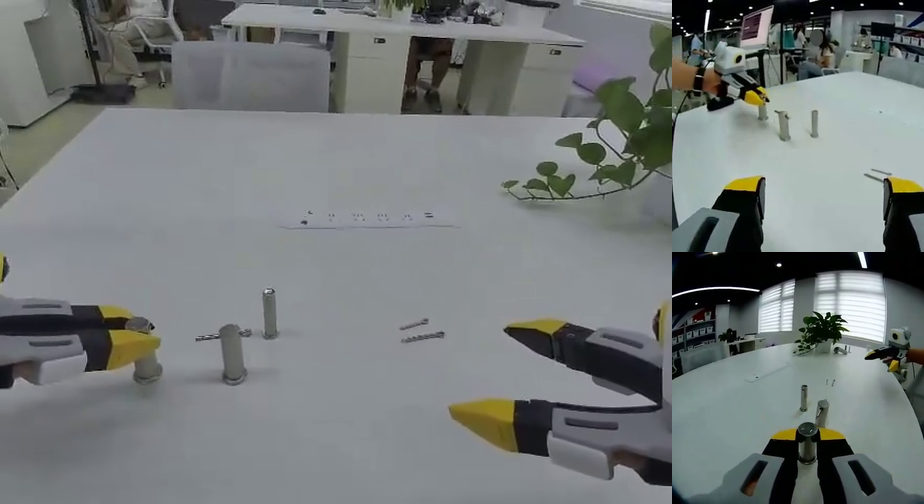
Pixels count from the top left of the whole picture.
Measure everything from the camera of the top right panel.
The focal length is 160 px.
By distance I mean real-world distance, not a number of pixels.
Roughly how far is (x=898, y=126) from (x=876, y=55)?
4.071m

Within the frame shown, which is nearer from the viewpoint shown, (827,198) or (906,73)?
(827,198)

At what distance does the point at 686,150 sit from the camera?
0.309 meters

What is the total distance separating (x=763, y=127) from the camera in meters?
0.403

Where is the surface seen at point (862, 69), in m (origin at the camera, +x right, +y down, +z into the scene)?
(1.614, -1.417, 3.547)

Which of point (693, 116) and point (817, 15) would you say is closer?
point (693, 116)

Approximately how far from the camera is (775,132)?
38.4cm

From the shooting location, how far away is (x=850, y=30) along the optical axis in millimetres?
4933

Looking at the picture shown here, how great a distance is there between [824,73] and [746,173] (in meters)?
1.951

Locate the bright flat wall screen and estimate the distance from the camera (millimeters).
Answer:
(756, 25), 751 millimeters

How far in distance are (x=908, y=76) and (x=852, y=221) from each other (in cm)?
105.9

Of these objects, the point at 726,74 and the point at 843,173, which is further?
the point at 726,74

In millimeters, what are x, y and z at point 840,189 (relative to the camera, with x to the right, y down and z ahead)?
(65, 101, 228)

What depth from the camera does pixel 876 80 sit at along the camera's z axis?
0.847 metres

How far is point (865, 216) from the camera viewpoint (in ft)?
0.581

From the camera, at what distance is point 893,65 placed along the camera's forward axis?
0.923 metres

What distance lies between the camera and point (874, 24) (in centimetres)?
297.5

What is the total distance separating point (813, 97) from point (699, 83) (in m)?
0.401
